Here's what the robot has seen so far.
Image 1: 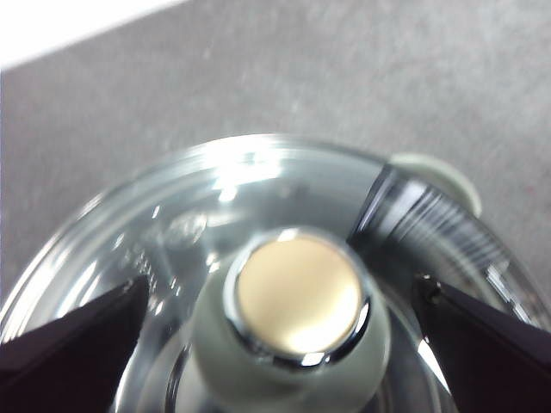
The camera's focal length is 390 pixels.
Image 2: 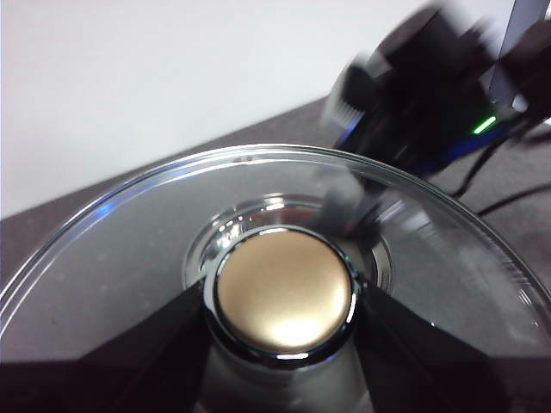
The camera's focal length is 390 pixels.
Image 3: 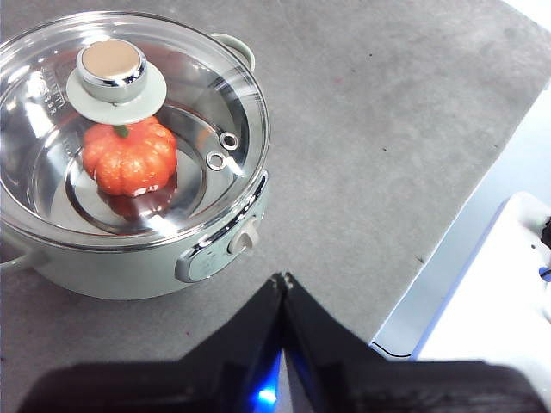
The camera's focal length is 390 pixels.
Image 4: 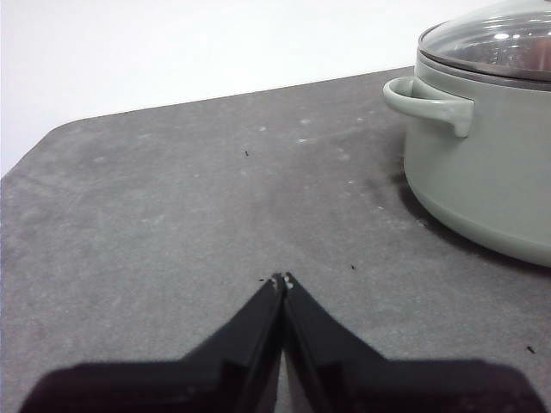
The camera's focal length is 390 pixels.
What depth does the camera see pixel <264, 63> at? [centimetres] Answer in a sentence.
I'd estimate 73.4 centimetres.

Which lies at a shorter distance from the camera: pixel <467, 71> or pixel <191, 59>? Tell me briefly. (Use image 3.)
Pixel <191, 59>.

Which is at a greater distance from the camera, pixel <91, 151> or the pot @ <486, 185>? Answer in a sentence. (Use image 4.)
Pixel <91, 151> sits farther back.

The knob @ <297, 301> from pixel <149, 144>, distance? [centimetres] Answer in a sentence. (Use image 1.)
It's about 35.0 centimetres.

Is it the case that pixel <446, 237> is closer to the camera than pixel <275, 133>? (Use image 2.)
yes

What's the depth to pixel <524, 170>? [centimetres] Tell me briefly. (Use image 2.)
About 79.0 centimetres.

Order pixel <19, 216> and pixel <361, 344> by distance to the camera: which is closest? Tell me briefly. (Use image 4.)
Pixel <361, 344>, it seems.

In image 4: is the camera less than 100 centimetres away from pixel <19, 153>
yes

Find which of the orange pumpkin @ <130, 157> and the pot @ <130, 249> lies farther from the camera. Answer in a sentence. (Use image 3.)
It's the orange pumpkin.

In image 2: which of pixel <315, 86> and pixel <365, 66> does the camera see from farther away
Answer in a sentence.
The more distant is pixel <315, 86>.

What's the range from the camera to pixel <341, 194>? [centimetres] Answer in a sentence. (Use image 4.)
I'd say 40.8 centimetres.

